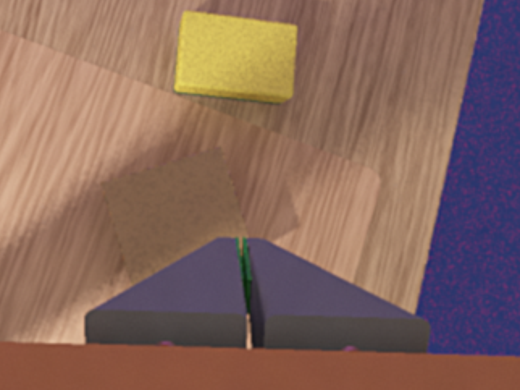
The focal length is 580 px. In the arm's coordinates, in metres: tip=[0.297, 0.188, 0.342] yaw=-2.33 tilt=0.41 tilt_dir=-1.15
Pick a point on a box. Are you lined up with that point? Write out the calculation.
Box: pixel (173, 211)
Spot straight below the gripper: (161, 226)
Offset right in the image ≈ 0.009 m
Offset up in the image ≈ 0.011 m
Image right, in the arm's axes = (cos(yaw), sin(yaw)) = (cos(-2.33), sin(-2.33)) = (-0.688, -0.725)
Image up, in the arm's axes = (-sin(yaw), cos(yaw)) = (0.725, -0.688)
Move = offset right × image right + offset up × image up = 0.009 × (-0.688, -0.725) + 0.011 × (0.725, -0.688) = (0.002, -0.014) m
New position = tip + move = (0.297, 0.188) + (0.002, -0.014) = (0.299, 0.174) m
Distance to move = √(0.002² + (-0.014)²) = 0.014 m
Lined up (within 0.02 m)? 0.014 < 0.02, so yes
